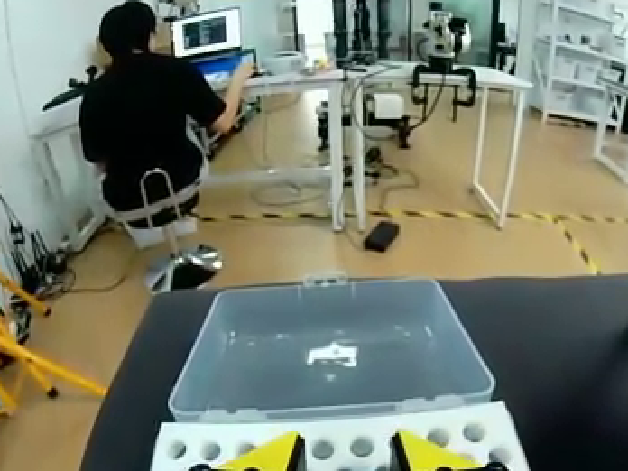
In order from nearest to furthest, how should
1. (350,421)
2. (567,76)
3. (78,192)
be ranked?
(350,421), (78,192), (567,76)

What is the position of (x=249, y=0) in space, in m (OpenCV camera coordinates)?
(-0.972, -3.412, 4.739)

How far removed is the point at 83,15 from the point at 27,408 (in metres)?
2.551

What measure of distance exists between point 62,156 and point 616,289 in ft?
8.315

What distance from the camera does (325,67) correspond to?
1.536 metres

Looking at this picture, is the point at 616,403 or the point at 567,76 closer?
the point at 616,403

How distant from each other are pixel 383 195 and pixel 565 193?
1.218 m

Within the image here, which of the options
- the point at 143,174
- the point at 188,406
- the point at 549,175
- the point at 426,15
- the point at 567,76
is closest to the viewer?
the point at 188,406

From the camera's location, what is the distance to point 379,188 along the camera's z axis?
2.193 metres

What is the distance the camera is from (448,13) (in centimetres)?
128.9

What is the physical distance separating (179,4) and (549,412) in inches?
181.70

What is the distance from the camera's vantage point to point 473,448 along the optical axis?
0.344ft

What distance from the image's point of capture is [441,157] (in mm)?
2588

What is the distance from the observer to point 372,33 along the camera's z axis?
261.6 centimetres

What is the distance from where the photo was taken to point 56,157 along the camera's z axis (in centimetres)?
189.3

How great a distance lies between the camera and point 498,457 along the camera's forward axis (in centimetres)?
10.1

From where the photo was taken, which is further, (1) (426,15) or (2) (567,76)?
(1) (426,15)

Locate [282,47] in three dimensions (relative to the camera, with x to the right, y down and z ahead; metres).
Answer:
(-0.495, -2.736, 5.088)

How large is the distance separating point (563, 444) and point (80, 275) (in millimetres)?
2078

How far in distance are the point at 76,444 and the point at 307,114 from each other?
3.446m

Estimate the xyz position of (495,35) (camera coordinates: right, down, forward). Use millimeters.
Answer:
(2511, -3031, 4599)

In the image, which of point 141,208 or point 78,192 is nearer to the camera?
point 141,208

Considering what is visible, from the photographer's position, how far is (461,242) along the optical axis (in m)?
1.682
